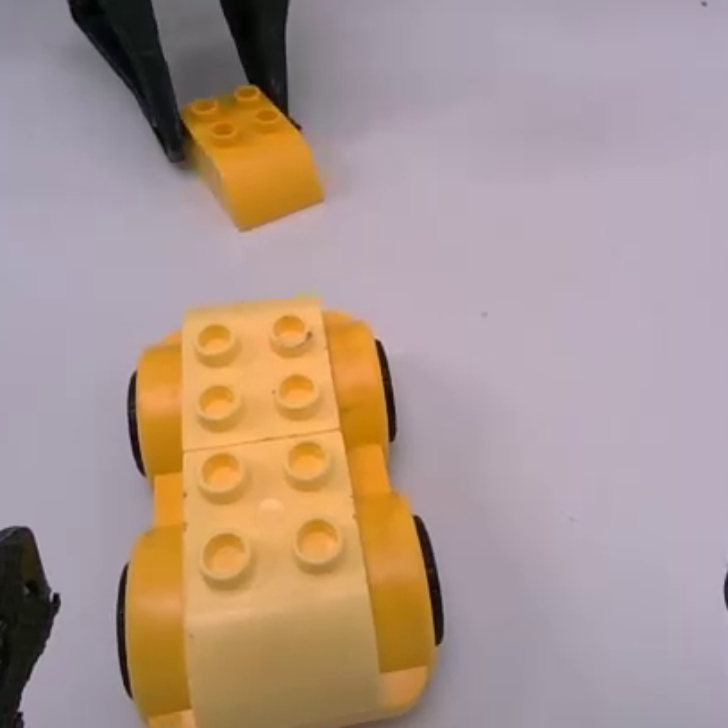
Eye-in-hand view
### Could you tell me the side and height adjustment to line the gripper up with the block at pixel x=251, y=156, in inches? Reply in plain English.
1.8 in left and 0.7 in up.

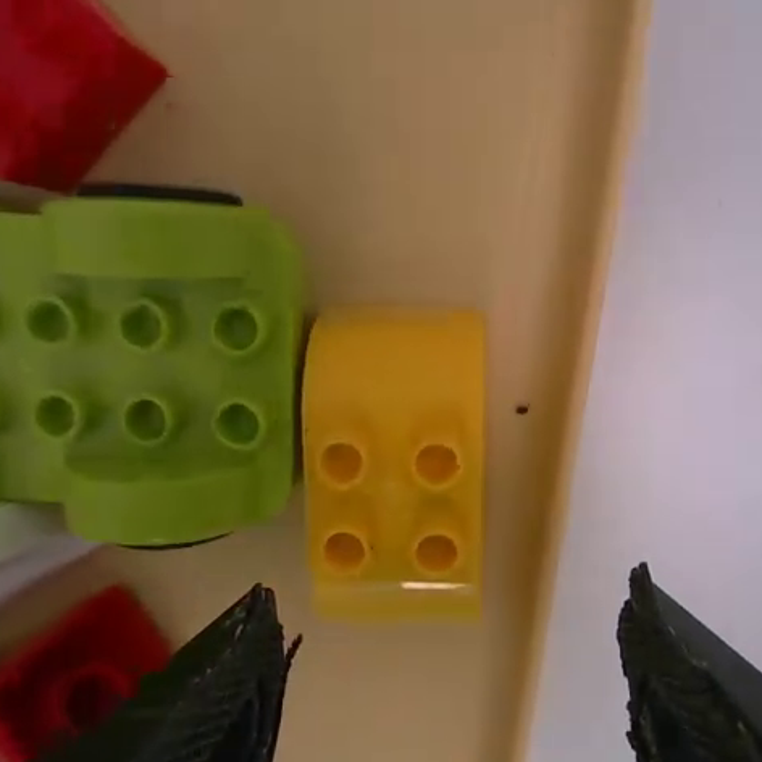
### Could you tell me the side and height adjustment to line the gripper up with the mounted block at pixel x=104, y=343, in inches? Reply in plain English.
2.2 in left and 1.4 in up.

